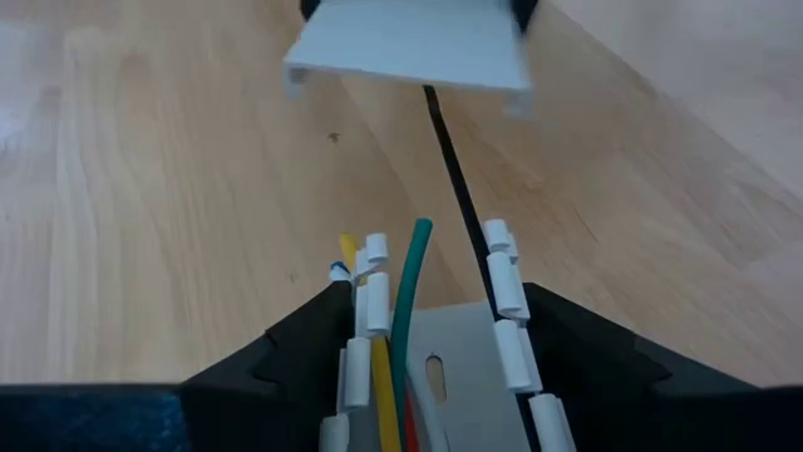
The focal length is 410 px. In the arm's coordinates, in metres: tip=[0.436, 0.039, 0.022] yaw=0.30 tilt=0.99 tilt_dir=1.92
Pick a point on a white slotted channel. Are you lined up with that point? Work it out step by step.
White slotted channel: pixel (502, 269)
Spot straight below the gripper: (442, 325)
Offset right in the image ≈ 0.014 m
Offset up in the image ≈ -0.003 m
Image right, in the arm's axes = (cos(yaw), sin(yaw)) = (cos(0.30), sin(0.30)) = (0.955, 0.296)
Image up, in the arm's axes = (-sin(yaw), cos(yaw)) = (-0.296, 0.955)
Move = offset right × image right + offset up × image up = 0.014 × (0.955, 0.296) + (-0.003) × (-0.296, 0.955) = (0.014, 0.001) m
Goal = tip + move = (0.436, 0.039) + (0.014, 0.001) = (0.450, 0.040) m
Length of the move = √(0.014² + 0.001²) = 0.014 m
Lined up (within 0.02 m)? 0.014 < 0.02, so yes
